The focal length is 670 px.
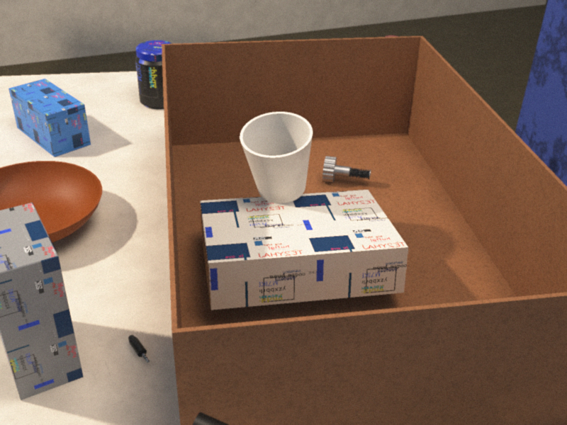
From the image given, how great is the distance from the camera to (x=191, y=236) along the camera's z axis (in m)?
0.870

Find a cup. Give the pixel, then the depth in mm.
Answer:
(277, 140), 839 mm

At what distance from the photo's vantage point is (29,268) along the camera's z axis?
1.892 feet

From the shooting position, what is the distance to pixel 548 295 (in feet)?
1.763

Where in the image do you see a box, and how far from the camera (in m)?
[300, 249], 0.721 m

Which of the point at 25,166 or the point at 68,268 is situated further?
the point at 25,166

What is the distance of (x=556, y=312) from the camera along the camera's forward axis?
0.547 metres

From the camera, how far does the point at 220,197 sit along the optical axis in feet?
3.108

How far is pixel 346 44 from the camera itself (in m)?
1.021

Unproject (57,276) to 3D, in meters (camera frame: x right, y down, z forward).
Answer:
(-0.201, 0.057, 0.596)

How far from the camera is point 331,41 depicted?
101.4 cm

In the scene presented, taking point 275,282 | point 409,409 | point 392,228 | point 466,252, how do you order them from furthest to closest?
point 466,252, point 392,228, point 275,282, point 409,409

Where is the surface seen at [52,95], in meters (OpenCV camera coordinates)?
(-0.364, -0.185, 1.052)

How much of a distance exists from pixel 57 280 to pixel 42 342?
70 millimetres

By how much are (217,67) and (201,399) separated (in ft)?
1.970

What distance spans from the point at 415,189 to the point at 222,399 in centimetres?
53.6

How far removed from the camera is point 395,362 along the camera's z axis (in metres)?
0.549

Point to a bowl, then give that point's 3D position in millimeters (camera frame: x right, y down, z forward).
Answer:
(52, 193), at (-323, -26, 931)

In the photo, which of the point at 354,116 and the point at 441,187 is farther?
the point at 354,116

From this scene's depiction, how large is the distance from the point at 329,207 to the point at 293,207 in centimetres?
4.5
